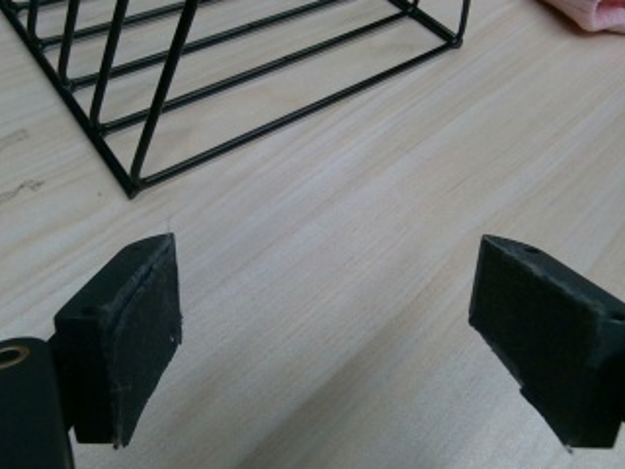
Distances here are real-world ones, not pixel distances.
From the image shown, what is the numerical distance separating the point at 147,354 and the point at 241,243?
0.075 metres

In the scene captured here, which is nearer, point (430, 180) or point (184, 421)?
point (184, 421)

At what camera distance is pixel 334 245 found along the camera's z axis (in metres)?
0.157

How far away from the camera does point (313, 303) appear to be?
0.143 metres

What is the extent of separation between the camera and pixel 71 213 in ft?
0.478

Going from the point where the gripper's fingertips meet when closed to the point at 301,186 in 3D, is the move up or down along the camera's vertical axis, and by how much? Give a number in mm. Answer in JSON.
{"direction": "up", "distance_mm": 27}

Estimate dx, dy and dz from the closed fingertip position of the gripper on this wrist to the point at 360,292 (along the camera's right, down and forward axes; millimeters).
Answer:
(13, 12, 34)

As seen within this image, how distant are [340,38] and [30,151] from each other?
0.514 feet

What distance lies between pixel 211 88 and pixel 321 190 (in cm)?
7.1

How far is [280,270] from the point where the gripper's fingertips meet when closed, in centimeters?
3.7

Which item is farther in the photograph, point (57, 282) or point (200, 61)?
point (200, 61)

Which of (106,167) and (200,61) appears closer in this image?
(106,167)

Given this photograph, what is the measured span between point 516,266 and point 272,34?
0.604 ft

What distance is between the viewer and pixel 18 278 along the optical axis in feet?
0.428

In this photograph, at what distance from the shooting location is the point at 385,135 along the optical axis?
19.1 centimetres

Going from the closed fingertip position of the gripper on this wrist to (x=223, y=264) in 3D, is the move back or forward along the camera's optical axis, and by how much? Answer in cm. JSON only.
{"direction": "forward", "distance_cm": 3.1}

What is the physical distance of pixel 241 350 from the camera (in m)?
0.131

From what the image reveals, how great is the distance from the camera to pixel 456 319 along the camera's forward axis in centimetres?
14.9

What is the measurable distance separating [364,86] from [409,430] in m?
0.151

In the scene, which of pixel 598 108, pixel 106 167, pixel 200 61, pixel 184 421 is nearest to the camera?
pixel 184 421

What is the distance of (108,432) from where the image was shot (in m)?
0.067

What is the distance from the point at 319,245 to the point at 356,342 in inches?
1.48

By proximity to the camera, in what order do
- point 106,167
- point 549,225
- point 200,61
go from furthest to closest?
point 200,61, point 549,225, point 106,167

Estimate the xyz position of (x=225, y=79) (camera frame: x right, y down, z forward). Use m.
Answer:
(-0.040, -0.071, 0.192)

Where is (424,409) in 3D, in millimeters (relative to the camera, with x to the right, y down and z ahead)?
(34, 53, 131)

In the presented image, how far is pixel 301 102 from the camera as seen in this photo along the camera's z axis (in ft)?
0.640

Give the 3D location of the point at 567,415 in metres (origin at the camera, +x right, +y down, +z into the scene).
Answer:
(0.043, 0.031, 0.074)
